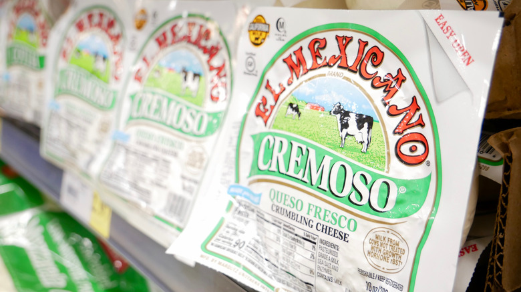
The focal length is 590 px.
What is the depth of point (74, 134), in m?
0.493
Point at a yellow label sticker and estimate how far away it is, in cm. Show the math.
Location: (100, 216)
Opposite edges: (95, 191), (105, 237)
Size in the image = sqrt((105 - 95)^2 + (237 - 191)^2) = 47 px
Actual size ≈ 3.7 cm
Distance = focal length * actual size / size in the image = 590 * 3.7 / 47 = 46.4 cm
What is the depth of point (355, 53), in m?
0.300
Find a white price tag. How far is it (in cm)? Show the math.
Location: (77, 196)
Opposite edges: (65, 171), (87, 222)
Size in the image = sqrt((87 - 65)^2 + (222 - 171)^2) = 56 px
Actual size ≈ 4.7 cm
Distance = focal length * actual size / size in the image = 590 * 4.7 / 56 = 49.5 cm
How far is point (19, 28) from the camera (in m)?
0.594
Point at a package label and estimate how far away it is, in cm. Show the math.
Location: (170, 116)
Opposite edges: (146, 206), (196, 14)
Size in the image = sqrt((196 - 146)^2 + (206 - 14)^2) = 198 px
Actual size ≈ 13.6 cm
Distance = focal length * actual size / size in the image = 590 * 13.6 / 198 = 40.5 cm
